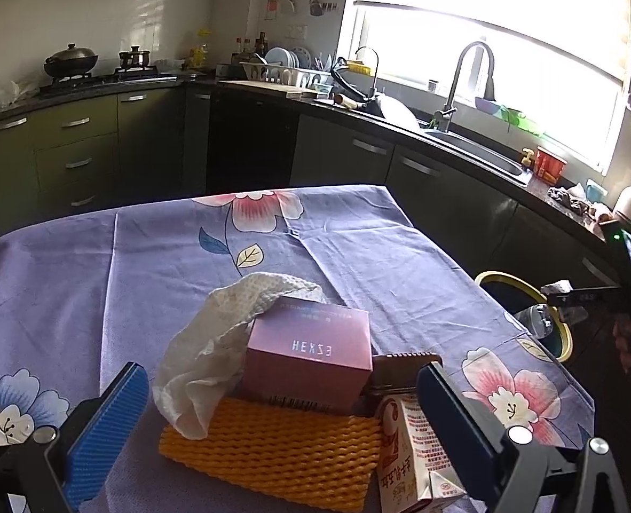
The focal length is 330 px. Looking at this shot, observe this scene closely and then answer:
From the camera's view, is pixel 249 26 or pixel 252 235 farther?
pixel 249 26

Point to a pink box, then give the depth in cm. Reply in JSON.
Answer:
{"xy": [308, 361], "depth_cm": 18.6}

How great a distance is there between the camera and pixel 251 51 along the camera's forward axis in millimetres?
1735

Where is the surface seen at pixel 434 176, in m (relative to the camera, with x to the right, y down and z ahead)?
(0.349, -0.232, 0.896)

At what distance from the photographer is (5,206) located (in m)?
1.057

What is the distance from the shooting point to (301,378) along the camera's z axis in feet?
0.638

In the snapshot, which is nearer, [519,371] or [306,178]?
[519,371]

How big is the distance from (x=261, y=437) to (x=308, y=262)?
0.795 ft

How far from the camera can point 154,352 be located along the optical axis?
0.247 metres

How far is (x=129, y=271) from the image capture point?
0.320 meters

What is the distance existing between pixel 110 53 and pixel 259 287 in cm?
216.1

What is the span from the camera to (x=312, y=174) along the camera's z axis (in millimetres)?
1203

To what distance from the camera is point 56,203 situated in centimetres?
129.2

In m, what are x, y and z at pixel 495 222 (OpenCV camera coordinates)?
(0.500, -0.098, 0.814)

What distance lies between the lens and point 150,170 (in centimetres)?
166.2

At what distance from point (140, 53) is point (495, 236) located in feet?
6.469

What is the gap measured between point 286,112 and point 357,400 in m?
1.169

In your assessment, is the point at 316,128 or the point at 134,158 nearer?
the point at 316,128
